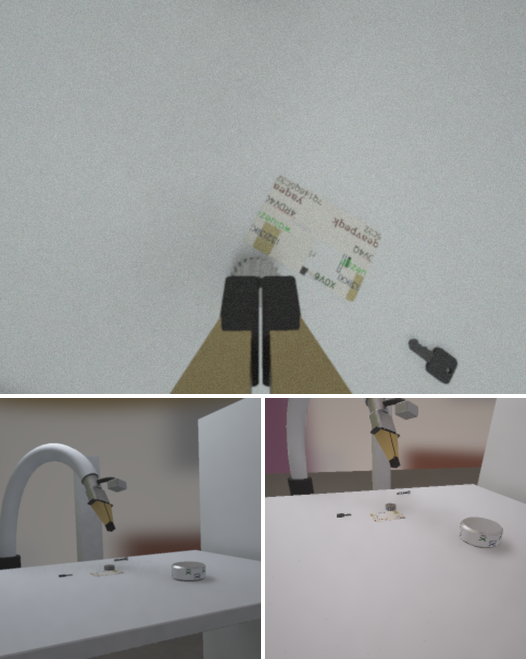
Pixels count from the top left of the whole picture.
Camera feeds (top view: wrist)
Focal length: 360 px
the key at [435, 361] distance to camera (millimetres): 245
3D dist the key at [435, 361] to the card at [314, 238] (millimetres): 118
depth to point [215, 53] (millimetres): 260
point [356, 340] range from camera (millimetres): 240
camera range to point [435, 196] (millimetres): 275
